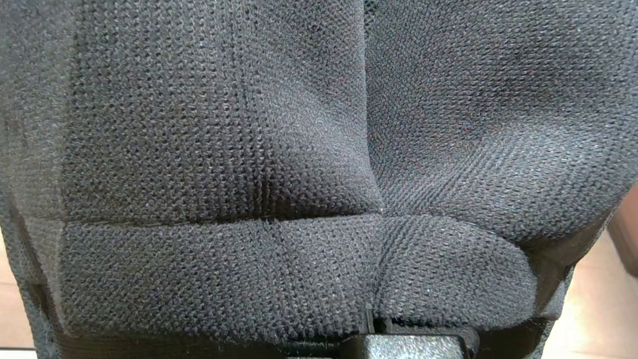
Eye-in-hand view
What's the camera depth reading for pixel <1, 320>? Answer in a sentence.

I'd estimate 0.692 m.

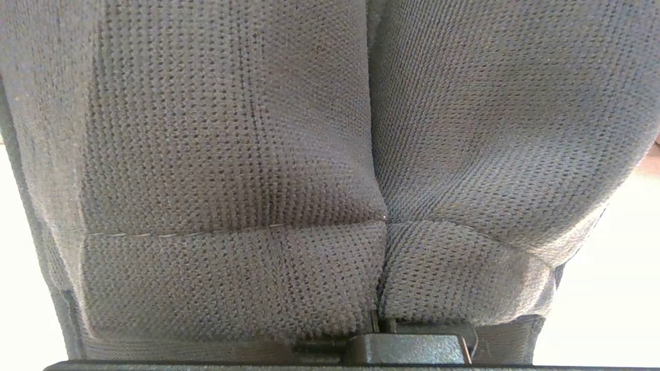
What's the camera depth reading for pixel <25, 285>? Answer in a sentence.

I'd estimate 0.784 m.

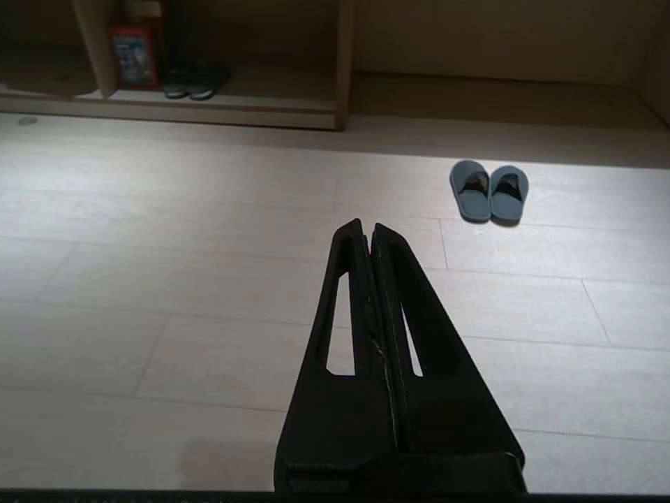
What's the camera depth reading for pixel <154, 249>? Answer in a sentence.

I'd estimate 1.087 m.

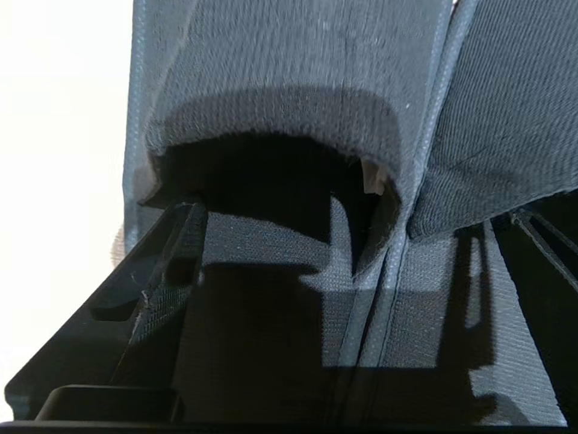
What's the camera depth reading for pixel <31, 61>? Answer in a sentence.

I'd estimate 0.138 m.

